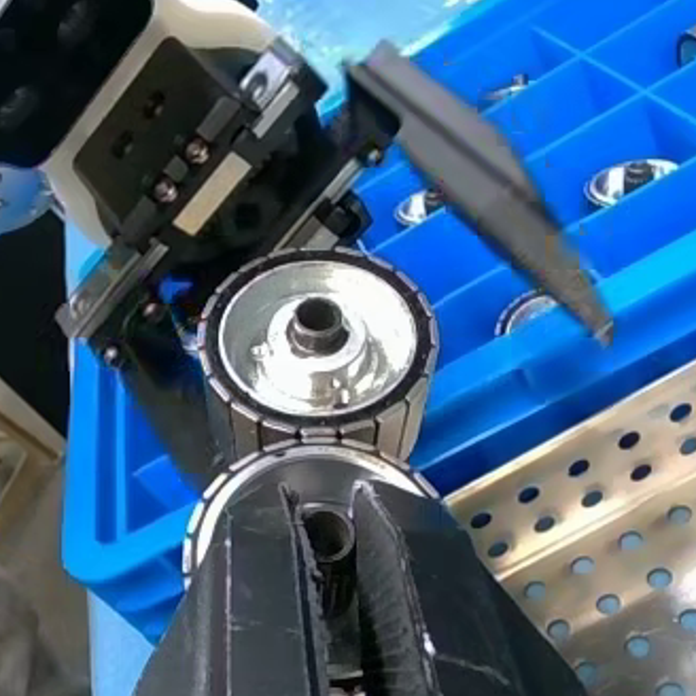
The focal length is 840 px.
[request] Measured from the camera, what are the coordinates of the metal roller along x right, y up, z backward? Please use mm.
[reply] (12, 13, -111)
